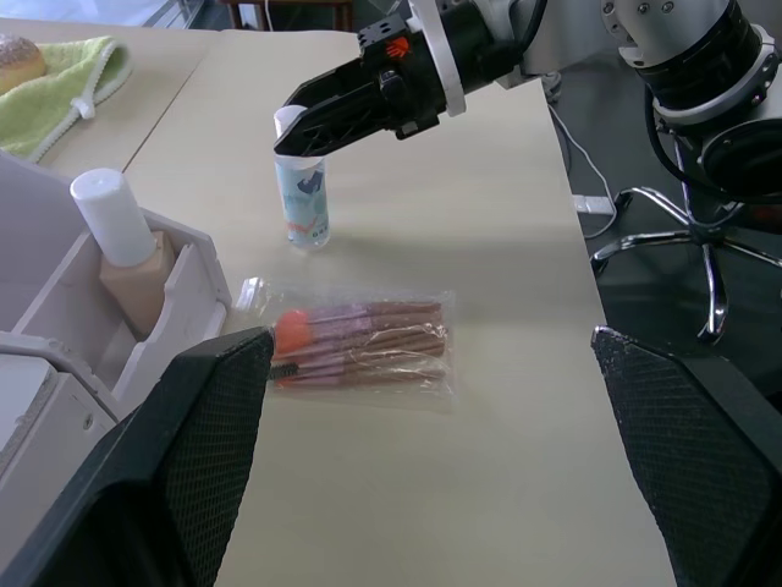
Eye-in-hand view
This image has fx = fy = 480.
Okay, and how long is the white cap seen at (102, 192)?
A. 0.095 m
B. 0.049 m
B.
